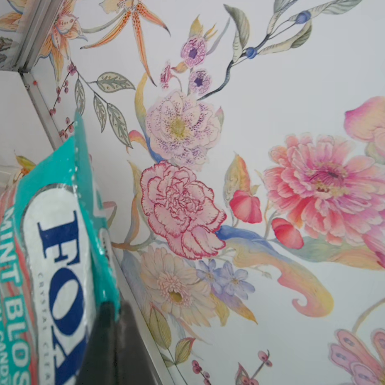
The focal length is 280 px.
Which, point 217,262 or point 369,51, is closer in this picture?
point 369,51

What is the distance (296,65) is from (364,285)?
23.0 centimetres

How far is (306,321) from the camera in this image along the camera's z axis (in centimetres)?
40.9

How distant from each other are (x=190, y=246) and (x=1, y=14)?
1.744ft

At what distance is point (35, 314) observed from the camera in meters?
0.094

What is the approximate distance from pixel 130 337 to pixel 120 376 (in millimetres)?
11

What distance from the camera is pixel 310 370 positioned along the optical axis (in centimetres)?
42.2

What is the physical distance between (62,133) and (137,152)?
20.6 centimetres

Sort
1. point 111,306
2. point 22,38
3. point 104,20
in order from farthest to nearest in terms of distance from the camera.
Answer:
point 22,38, point 104,20, point 111,306

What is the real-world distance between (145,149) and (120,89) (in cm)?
10.8

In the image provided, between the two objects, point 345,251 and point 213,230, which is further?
point 213,230

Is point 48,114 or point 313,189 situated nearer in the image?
point 313,189

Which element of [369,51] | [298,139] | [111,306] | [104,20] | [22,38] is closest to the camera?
[111,306]

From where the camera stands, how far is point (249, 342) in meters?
0.452

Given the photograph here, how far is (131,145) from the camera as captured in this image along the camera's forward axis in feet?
1.541

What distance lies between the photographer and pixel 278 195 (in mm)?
385

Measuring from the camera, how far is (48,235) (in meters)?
0.096

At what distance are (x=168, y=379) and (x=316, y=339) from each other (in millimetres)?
252

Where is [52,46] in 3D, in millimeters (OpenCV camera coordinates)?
(-289, -288, 506)

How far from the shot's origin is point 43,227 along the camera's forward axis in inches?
3.83

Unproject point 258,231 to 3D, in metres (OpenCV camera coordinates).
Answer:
(0.078, 0.044, 0.408)

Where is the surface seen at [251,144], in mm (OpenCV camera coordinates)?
(69, -59, 383)

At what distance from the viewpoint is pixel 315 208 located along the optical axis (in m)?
0.371
